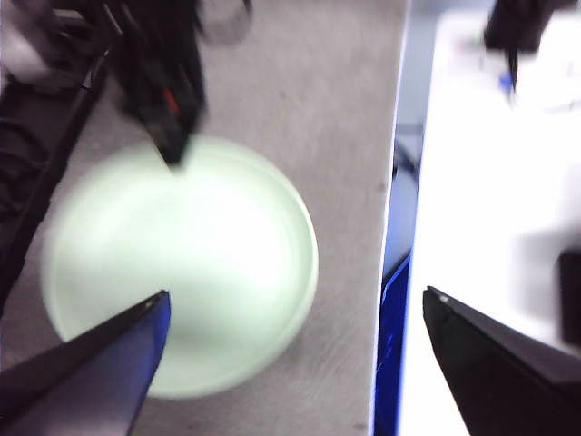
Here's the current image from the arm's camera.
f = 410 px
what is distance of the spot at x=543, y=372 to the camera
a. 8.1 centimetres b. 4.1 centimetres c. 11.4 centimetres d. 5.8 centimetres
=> a
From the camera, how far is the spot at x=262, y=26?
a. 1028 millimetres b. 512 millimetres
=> b
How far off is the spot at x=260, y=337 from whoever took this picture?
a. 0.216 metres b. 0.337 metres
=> b
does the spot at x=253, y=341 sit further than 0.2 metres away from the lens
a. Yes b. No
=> a
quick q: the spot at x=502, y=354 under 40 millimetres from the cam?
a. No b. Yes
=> a
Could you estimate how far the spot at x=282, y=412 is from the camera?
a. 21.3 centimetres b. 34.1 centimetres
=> b
